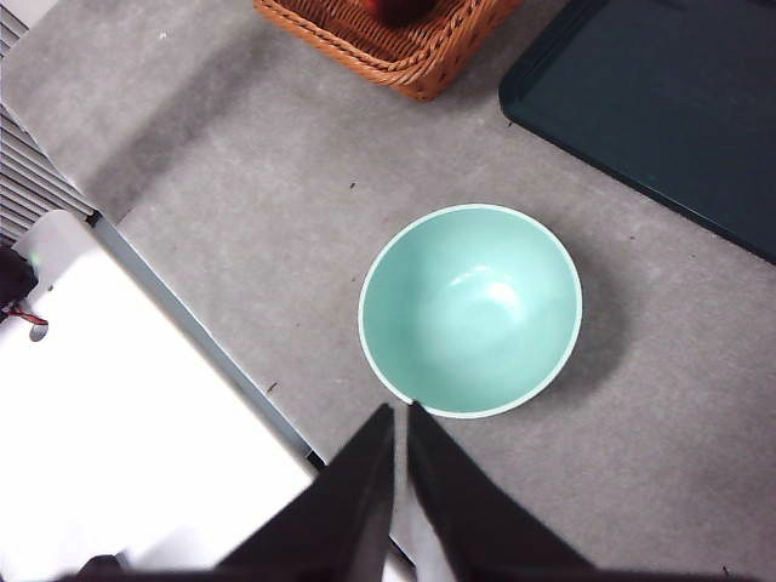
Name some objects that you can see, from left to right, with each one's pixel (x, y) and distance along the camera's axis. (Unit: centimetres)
brown wicker basket: [418, 60], 35.2 cm
mint green bowl: [468, 311], 34.9 cm
black tray: [674, 101], 35.1 cm

